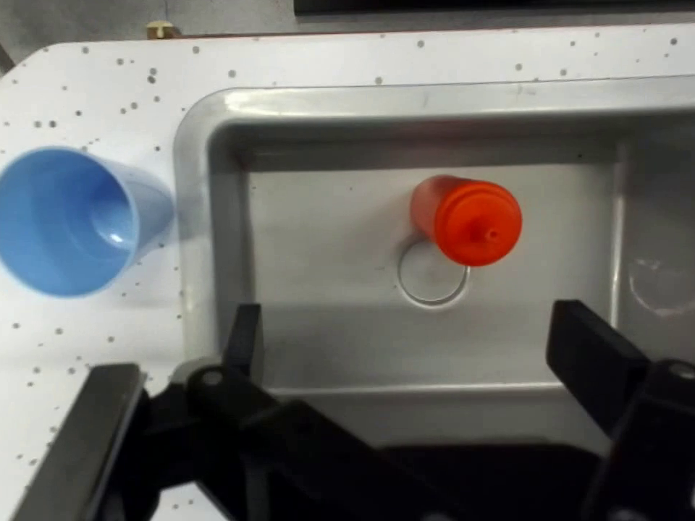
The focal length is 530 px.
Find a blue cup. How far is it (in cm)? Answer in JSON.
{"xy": [61, 221], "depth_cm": 21.1}
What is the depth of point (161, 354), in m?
0.249
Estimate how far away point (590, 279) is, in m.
0.296
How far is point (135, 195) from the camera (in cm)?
17.6
